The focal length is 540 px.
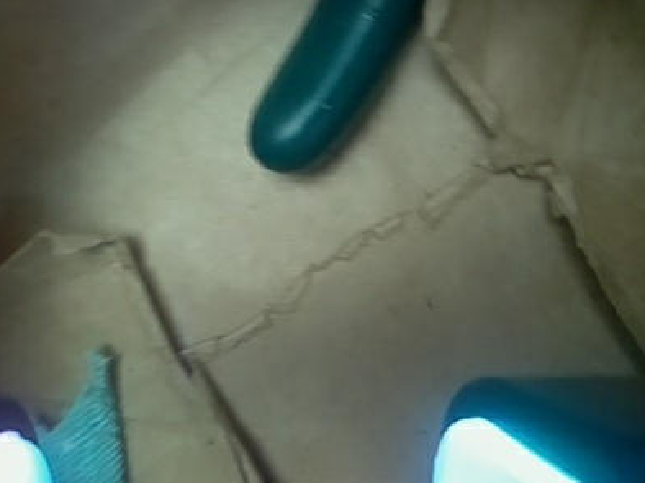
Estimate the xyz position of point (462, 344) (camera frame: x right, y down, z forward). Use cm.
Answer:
(3.7, 2.7, 14.9)

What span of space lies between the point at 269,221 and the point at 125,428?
2.89 inches

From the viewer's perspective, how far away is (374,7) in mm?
128

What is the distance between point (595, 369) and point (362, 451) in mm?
64

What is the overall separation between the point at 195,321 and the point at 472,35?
0.102 metres

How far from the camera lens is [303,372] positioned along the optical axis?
15.0 centimetres

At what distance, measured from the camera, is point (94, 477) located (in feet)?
0.478

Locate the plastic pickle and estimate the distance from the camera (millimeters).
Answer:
[347,31], 129 millimeters

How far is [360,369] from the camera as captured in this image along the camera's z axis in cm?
15.0

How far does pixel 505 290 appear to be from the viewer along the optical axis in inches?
5.84

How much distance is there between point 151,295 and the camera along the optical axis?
0.490 ft

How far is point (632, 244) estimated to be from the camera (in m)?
0.147

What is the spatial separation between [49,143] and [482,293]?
0.125 meters

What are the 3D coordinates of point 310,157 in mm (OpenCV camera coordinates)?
(-3, -20, 134)

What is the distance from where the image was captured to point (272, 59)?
0.476ft
